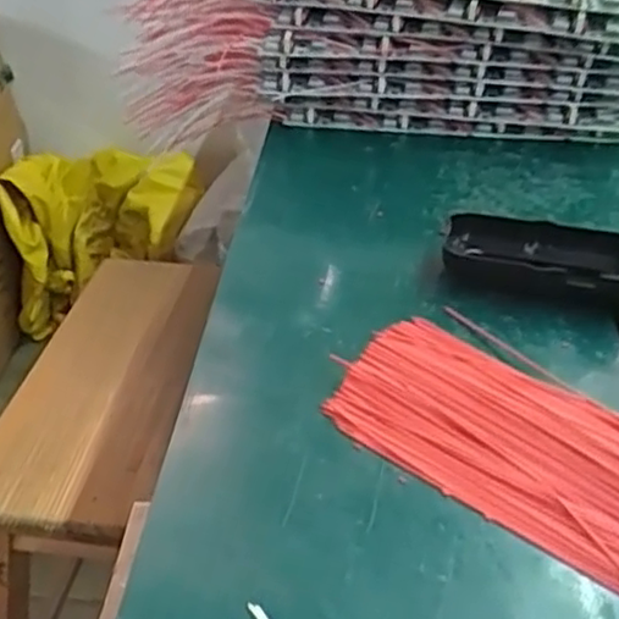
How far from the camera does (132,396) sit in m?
0.719

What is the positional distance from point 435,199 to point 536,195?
0.067 meters

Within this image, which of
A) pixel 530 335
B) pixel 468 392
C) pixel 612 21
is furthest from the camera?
pixel 612 21

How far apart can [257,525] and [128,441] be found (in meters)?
0.355

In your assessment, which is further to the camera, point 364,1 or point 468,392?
point 364,1

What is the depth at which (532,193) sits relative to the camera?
56.4 cm

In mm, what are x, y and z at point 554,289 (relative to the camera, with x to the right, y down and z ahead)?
(133, -11, 454)

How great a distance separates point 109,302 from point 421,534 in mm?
569

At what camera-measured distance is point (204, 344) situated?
1.416ft

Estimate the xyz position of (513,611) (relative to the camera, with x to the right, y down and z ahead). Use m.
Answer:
(0.075, 0.112, 0.311)

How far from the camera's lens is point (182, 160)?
1.340 meters

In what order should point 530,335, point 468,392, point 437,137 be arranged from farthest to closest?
point 437,137
point 530,335
point 468,392

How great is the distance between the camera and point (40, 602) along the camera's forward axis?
1078 mm

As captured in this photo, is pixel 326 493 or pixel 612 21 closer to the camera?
pixel 326 493

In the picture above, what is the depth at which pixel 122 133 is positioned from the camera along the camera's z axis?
137.8 centimetres

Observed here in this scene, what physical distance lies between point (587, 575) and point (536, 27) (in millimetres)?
400

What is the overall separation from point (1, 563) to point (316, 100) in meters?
0.445

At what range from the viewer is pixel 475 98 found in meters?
0.616

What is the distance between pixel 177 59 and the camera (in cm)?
69.2

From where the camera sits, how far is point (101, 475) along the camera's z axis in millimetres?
633

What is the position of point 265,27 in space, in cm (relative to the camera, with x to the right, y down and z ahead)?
(-3.4, -21.9, 63.3)

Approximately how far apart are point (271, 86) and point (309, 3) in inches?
2.63
